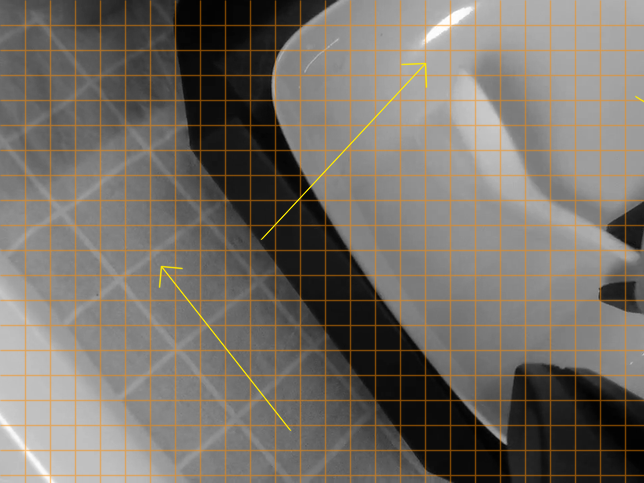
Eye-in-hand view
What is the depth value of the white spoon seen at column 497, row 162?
30.3 cm
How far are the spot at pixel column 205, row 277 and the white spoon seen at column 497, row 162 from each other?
15.4 cm
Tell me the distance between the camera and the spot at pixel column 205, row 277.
27.6 cm
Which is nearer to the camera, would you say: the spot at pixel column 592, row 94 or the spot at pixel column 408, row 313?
the spot at pixel column 408, row 313
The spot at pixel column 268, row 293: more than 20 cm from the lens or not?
yes
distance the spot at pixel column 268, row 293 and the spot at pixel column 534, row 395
19.0 cm
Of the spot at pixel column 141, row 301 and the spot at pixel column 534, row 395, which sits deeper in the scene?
the spot at pixel column 141, row 301
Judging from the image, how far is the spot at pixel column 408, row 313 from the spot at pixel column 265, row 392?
7.3 cm
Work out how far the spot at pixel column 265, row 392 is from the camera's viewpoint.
27.2 cm
